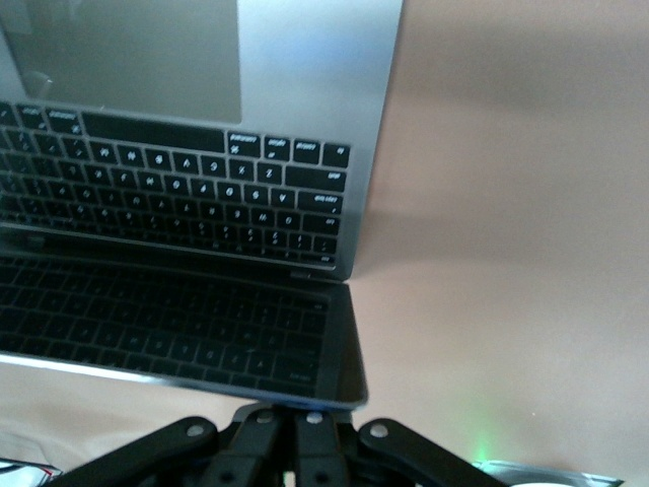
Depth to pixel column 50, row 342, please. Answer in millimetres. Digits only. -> 214
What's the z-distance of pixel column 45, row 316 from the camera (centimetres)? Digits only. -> 23.1
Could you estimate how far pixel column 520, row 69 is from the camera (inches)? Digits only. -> 8.6
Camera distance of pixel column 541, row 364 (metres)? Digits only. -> 0.376
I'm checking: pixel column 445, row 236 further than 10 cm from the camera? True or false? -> True
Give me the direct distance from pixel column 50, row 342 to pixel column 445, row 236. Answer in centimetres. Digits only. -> 26.0
